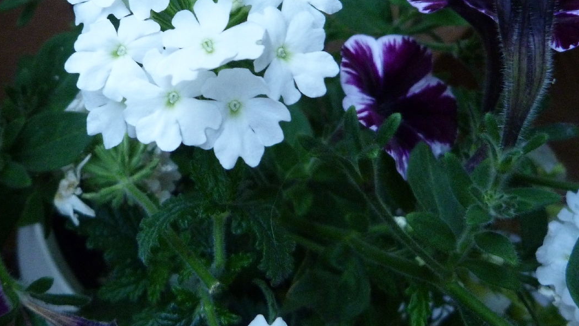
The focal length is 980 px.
Q: Would you mind estimating how wide the green stem at 175,239 is? (in cm) Leave out the unit.
A: 0.3
Q: Range to the white flower at 243,117? (in cm) Leave out the unit.
A: 19.8
Q: Hey, how wide's the white flower at 243,117? (in cm) Leave out the unit.
A: 2.0
